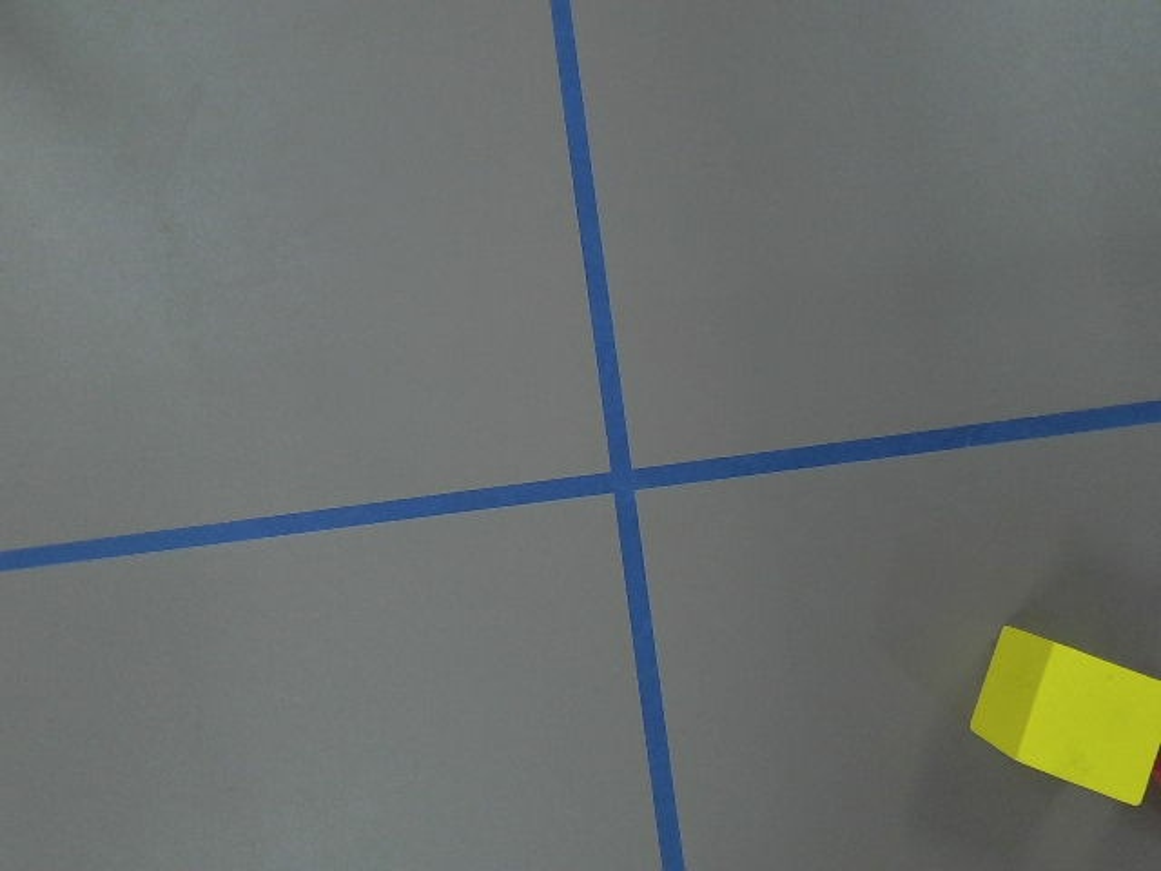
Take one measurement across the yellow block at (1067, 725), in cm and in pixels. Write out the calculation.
Real size ≈ 4.8 cm
Edges: (1050, 772), (1093, 657)
Size in pixels = √((1093 − 1050)² + (772 − 657)²) = 123 px
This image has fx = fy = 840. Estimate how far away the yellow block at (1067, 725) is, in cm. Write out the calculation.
Distance from the camera = focal length × real size ÷ size in pixels = 840 × 4.8 ÷ 123 = 32.8 cm
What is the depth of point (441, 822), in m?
0.396
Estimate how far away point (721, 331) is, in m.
0.401
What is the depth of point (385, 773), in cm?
40.0
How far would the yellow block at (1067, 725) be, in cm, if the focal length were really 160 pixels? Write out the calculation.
Distance from the camera = focal length × real size ÷ size in pixels = 160 × 4.8 ÷ 123 = 6.2 cm
